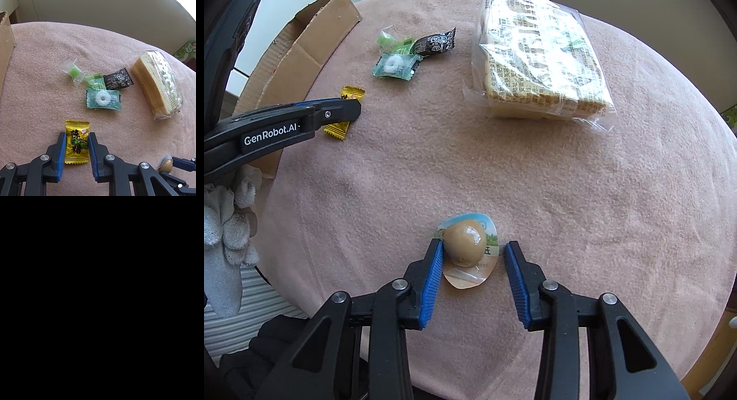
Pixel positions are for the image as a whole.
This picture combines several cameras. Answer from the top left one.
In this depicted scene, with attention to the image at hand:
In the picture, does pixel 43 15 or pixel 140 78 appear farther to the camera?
pixel 43 15

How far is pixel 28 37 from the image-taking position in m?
0.156

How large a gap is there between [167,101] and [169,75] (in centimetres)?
5.8

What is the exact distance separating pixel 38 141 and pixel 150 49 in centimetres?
30.3

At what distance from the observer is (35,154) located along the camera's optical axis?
0.353 feet

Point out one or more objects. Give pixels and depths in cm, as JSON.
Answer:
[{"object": "yellow candy", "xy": [76, 144], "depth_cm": 11.3}]

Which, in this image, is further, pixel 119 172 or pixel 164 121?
pixel 164 121

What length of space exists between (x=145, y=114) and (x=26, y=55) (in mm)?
209

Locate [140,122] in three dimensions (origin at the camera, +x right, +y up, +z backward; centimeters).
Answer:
(7.0, -3.6, -17.3)

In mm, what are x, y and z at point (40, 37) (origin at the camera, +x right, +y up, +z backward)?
(-93, 108, -163)

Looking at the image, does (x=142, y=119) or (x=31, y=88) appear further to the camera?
(x=142, y=119)

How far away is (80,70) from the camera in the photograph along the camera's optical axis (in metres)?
0.157

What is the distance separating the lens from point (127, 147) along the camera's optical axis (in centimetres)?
15.2

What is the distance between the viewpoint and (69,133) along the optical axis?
115 millimetres

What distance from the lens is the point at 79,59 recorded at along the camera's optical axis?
0.558 ft

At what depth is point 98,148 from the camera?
9.3 centimetres

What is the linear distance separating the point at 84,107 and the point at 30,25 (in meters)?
0.193

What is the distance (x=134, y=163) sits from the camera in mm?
147
